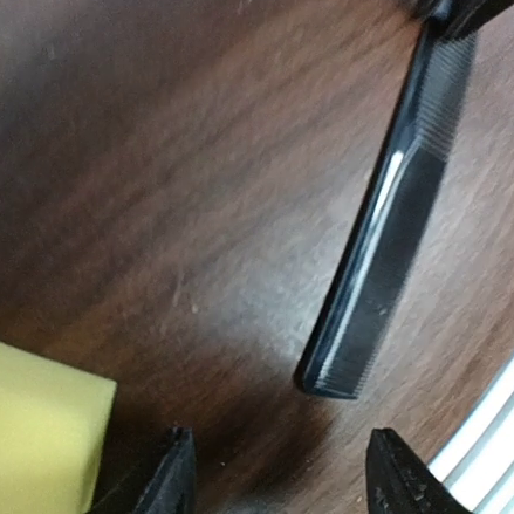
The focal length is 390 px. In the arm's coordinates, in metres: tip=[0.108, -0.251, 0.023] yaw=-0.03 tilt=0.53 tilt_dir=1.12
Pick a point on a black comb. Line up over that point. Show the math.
Black comb: at (338, 356)
Going straight down, the gripper lands at: (267, 424)
Offset right in the picture ≈ 0.022 m
Offset up in the picture ≈ 0.021 m
Picture right, in the arm's axes = (cos(yaw), sin(yaw)) = (cos(-0.03), sin(-0.03)) = (1.000, -0.030)
Picture up, in the arm's axes = (-sin(yaw), cos(yaw)) = (0.030, 1.000)
Move = offset right × picture right + offset up × picture up = 0.022 × (1.000, -0.030) + 0.021 × (0.030, 1.000) = (0.023, 0.020) m
New position = tip + move = (0.108, -0.251) + (0.023, 0.020) = (0.131, -0.231) m
Length of the move = √(0.023² + 0.020²) = 0.030 m
Already lined up (within 0.02 m)? 0.030 ≥ 0.02, so no
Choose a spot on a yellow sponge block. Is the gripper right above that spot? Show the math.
Yellow sponge block: at (0, 425)
Going straight down, the gripper lands at: (267, 424)
Offset right in the picture ≈ -0.067 m
Offset up in the picture ≈ 0.010 m
Picture right, in the arm's axes = (cos(yaw), sin(yaw)) = (cos(-0.03), sin(-0.03)) = (1.000, -0.030)
Picture up, in the arm's axes = (-sin(yaw), cos(yaw)) = (0.030, 1.000)
Move = offset right × picture right + offset up × picture up = -0.067 × (1.000, -0.030) + 0.010 × (0.030, 1.000) = (-0.067, 0.012) m
New position = tip + move = (0.108, -0.251) + (-0.067, 0.012) = (0.041, -0.239) m
Length of the move = √((-0.067)² + 0.012²) = 0.068 m
Lined up (within 0.02 m)? 0.068 ≥ 0.02, so no
